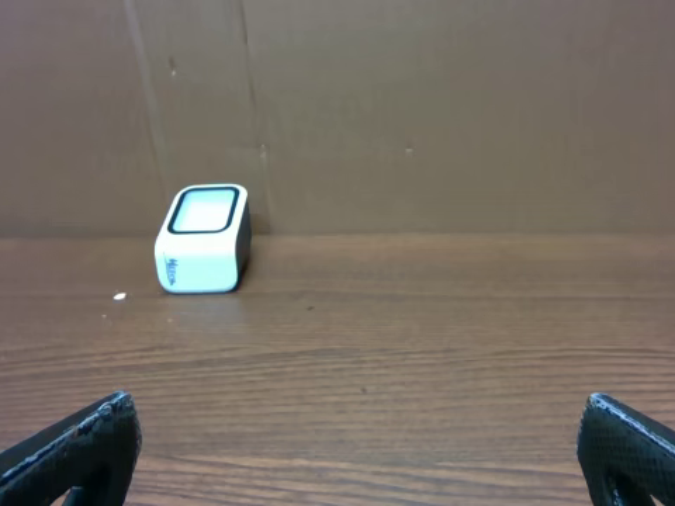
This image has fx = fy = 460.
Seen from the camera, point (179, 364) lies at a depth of 409mm.
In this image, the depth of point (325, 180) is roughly 623mm.
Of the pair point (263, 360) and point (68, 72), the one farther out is point (68, 72).
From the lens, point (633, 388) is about 341mm away.
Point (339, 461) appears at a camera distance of 305mm.
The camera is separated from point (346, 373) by 383mm.
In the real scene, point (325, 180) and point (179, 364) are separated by 316mm, point to point.
